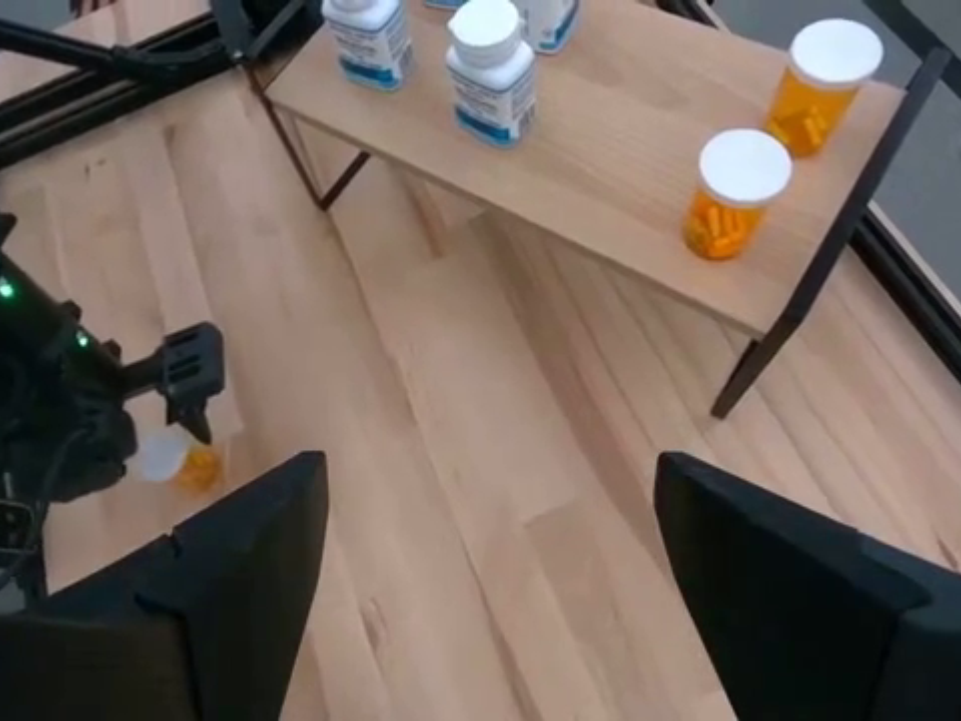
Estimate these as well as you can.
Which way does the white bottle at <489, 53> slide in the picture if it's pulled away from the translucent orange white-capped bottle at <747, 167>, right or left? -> Left
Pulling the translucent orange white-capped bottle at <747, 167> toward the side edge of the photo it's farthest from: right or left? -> Left
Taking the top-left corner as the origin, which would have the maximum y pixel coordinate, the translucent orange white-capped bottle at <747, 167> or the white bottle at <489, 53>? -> The translucent orange white-capped bottle
